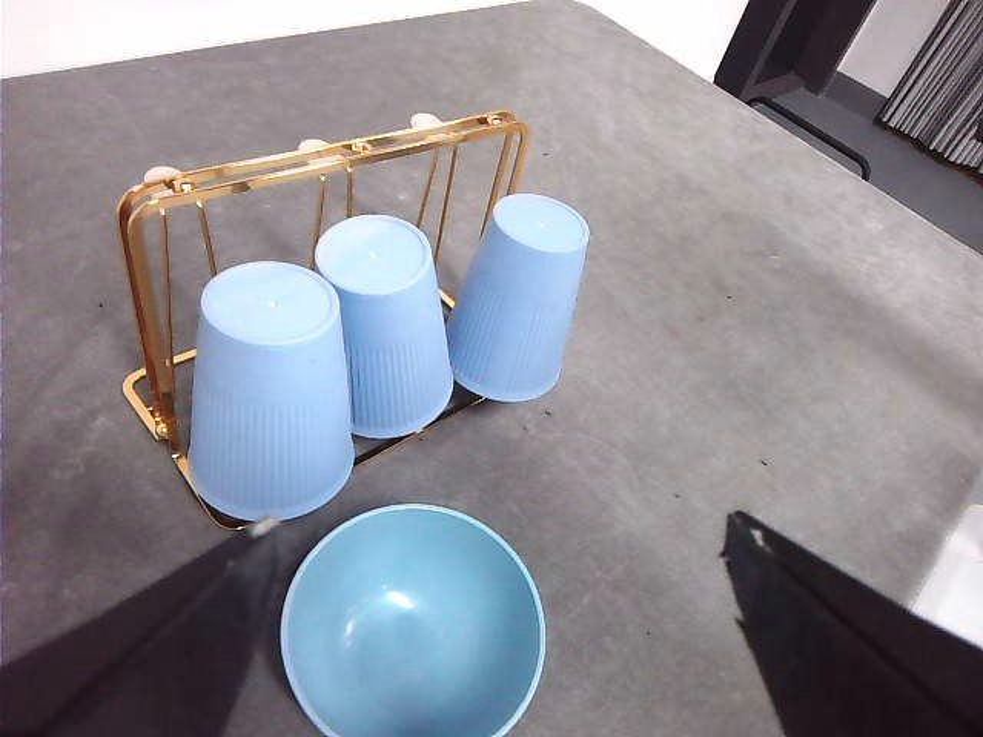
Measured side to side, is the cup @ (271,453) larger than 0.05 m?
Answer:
Yes.
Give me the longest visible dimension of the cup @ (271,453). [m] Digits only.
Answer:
0.124
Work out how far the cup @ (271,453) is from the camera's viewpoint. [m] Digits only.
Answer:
0.321
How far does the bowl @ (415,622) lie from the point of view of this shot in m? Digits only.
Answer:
0.366
